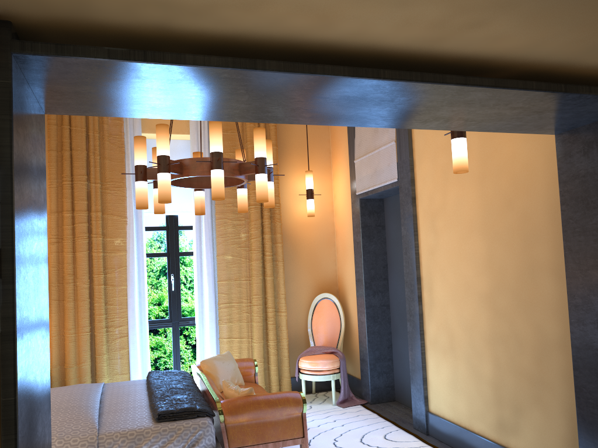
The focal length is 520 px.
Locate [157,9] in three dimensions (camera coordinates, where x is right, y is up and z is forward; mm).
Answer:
(-382, 611, 1398)

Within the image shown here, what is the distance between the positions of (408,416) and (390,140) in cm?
261

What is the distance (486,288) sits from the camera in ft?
11.9

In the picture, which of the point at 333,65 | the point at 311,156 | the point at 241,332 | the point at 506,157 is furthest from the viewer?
the point at 311,156

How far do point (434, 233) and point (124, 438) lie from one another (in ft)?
8.96

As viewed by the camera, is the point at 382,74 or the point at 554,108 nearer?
the point at 382,74

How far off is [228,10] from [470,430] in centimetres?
351

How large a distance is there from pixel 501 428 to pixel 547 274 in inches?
46.0

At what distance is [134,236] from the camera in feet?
17.7

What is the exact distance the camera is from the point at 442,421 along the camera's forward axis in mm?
4159

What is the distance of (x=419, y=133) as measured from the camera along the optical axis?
4419 millimetres

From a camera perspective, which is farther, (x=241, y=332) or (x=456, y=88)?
(x=241, y=332)

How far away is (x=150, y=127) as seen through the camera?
18.6 feet

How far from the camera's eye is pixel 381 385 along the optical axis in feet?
17.8

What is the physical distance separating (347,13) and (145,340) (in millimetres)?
4659

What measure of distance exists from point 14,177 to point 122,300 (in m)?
4.14

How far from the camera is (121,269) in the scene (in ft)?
17.5

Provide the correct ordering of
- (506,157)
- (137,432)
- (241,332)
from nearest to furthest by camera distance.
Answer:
(137,432)
(506,157)
(241,332)

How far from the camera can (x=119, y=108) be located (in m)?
1.94

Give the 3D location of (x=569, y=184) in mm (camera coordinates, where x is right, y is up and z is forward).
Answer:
(1385, 260, 2649)

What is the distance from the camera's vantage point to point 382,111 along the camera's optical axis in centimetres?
215

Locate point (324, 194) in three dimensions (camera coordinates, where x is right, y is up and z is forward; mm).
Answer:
(314, 488, 6258)

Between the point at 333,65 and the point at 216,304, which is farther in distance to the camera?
the point at 216,304
